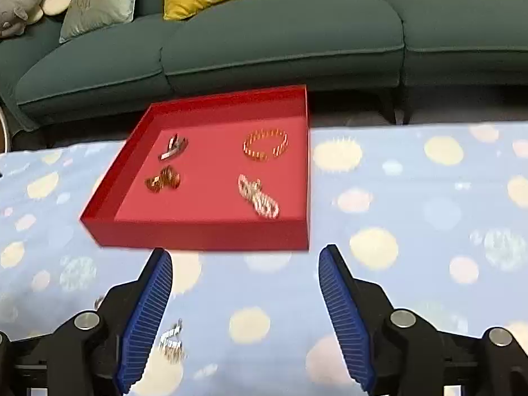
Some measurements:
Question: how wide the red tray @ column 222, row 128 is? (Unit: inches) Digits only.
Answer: 9.8

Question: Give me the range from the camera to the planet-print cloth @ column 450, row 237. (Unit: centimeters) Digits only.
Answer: 28.4

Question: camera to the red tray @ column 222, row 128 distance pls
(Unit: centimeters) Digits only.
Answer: 51.2

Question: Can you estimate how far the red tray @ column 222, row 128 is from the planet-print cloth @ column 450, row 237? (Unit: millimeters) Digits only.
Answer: 346

